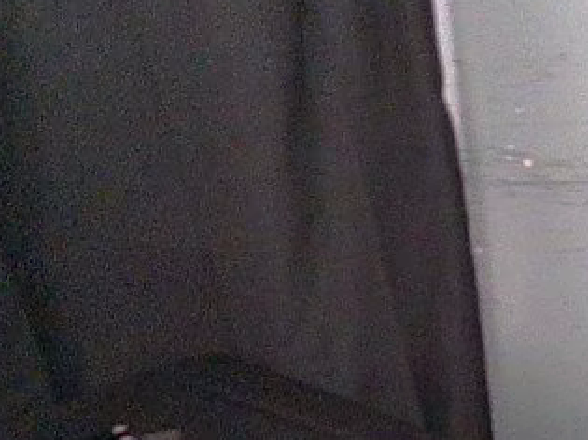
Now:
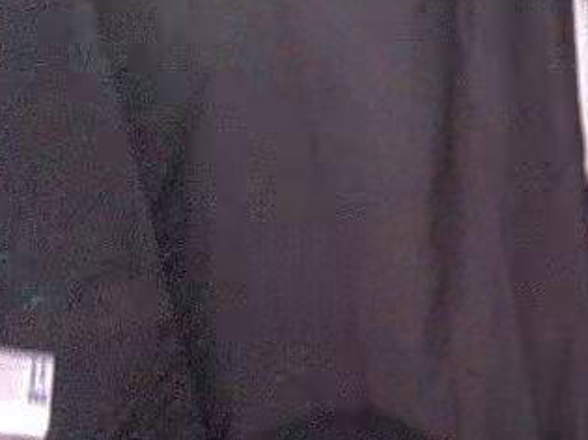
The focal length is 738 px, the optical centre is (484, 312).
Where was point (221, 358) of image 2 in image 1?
[65, 307]
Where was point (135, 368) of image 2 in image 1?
out of view
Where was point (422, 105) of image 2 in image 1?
[269, 35]
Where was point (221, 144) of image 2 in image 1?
[44, 77]
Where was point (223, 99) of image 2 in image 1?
[41, 27]
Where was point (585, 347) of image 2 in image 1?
[452, 283]
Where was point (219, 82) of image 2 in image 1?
[35, 8]
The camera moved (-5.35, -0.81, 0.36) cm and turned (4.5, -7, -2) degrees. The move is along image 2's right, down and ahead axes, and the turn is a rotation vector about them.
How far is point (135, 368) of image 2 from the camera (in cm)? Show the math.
Same point in image 1: out of view, so can't triangulate
Estimated depth: about 75.4 cm
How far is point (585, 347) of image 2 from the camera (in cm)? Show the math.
Same point in image 1: (452, 283)
Lens distortion: small
Corrected for the turn = (452, 283) rotated by (-4.5, 7, 2) degrees = (542, 342)
Disparity in x = 542 - 585 = -43 px
Pixels from centre = 542 - 484 = 58 px
Depth = (focal length * move right - pixels from centre * move ahead) / disparity = (738 * (-5.35) - 58 * 0.36) / (-43) = (-3948.3 - 20.88) / (-43) = -3969.18 / (-43) = 92.3 cm
